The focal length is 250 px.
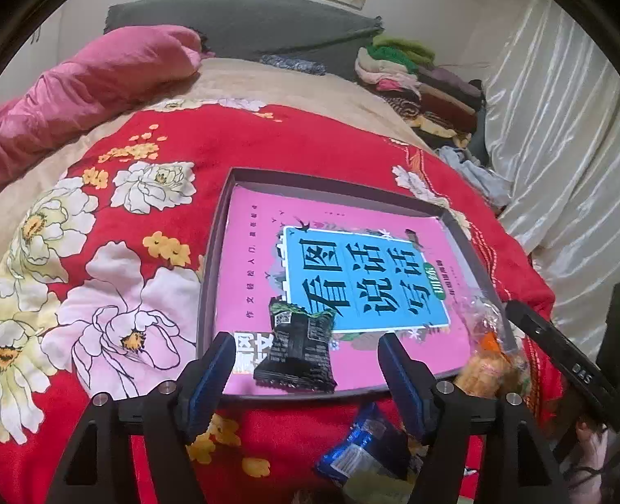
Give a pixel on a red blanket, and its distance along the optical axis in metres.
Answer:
(273, 150), 0.365 metres

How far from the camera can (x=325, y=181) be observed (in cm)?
29.0

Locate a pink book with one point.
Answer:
(253, 252)

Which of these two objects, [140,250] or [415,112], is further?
[415,112]

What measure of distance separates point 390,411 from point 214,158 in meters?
0.34

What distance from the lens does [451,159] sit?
1.31 m

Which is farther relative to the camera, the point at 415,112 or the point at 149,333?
the point at 415,112

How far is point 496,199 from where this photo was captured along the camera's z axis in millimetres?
1131

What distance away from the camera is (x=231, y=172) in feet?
0.82

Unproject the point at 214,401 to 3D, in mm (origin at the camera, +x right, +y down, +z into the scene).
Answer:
(-33, 51, 71)

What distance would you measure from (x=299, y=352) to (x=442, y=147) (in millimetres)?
1726

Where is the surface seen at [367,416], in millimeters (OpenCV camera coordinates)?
(37, 106, 136)

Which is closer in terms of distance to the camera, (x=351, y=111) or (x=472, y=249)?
(x=472, y=249)

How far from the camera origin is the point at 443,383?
0.07 metres

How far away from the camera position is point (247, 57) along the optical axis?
53.30 inches

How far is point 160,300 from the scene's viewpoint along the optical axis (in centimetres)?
16.7

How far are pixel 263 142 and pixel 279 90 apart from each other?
1.653 feet

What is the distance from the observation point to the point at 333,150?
16.50 inches

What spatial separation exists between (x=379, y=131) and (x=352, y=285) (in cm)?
58.8

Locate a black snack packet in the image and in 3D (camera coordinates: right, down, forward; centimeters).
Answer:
(298, 350), at (-0.7, 6.0, 14.5)
